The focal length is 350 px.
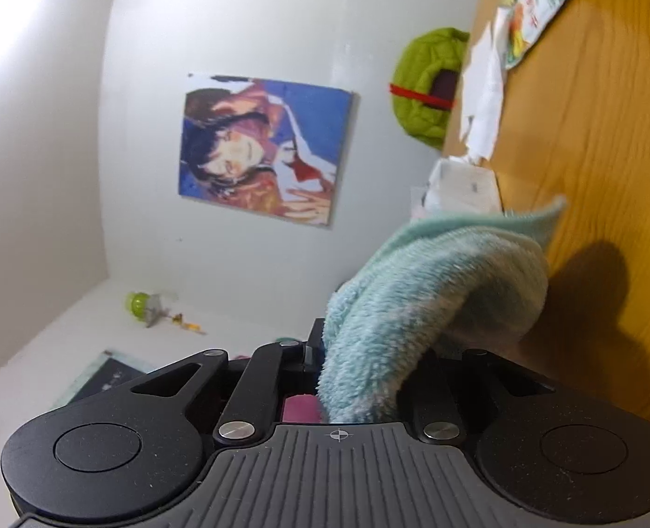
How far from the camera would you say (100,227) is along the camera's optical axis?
1.992 metres

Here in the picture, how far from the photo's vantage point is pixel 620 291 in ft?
0.397

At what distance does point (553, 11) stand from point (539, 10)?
33 mm

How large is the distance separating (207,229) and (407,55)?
136.5 cm

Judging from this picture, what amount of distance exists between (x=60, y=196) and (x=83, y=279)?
0.606 m

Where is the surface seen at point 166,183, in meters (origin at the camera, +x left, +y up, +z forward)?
(0.908, 0.452, 1.801)

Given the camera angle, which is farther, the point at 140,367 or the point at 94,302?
the point at 94,302

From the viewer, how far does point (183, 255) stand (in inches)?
78.34

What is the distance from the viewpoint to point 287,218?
1.752 meters

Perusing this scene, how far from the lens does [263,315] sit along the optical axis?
2055mm

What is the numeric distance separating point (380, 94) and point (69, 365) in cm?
211.0

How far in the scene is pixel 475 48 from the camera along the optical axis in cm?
46.7

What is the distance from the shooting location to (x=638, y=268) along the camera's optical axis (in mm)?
110

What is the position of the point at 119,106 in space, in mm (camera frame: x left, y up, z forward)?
(1243, 919, 1649)

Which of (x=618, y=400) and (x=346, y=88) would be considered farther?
(x=346, y=88)

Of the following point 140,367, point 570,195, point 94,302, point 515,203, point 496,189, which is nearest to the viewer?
point 570,195

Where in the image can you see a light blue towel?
[429,292]

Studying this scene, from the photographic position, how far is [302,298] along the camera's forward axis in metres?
1.949
